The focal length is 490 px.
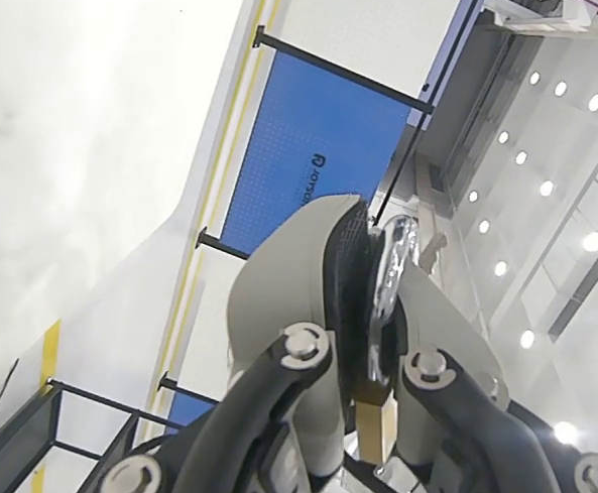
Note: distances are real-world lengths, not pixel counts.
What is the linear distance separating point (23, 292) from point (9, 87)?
17.3 cm

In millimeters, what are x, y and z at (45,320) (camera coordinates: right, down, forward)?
(-212, 62, 439)

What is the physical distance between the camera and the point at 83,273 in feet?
1.547

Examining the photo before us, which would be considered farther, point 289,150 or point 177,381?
point 177,381

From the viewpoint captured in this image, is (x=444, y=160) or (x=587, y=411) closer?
(x=587, y=411)

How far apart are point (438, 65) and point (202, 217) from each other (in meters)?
1.969

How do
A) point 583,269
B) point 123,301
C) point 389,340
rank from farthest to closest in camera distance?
point 583,269, point 123,301, point 389,340

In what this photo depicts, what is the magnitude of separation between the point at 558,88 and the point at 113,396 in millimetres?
6665

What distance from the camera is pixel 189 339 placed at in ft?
14.526

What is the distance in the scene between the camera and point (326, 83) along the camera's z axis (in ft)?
9.607

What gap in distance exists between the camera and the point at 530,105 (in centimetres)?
690.8

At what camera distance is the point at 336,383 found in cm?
9.8

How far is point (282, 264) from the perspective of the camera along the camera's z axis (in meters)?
0.110

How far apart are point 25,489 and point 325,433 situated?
9.456 ft

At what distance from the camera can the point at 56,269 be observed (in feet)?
1.356

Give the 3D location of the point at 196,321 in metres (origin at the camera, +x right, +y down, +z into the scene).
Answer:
(-0.878, 0.646, 4.360)

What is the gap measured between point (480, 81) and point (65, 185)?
830.6cm

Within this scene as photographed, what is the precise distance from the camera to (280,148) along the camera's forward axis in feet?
10.481

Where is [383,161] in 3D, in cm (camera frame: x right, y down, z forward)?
(54.1, -54.3, 305.1)

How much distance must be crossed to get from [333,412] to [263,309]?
0.087 ft

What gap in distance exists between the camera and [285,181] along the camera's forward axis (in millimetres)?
3289

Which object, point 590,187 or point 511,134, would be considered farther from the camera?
point 511,134

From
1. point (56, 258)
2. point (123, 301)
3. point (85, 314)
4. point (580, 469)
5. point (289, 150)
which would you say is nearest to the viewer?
point (580, 469)
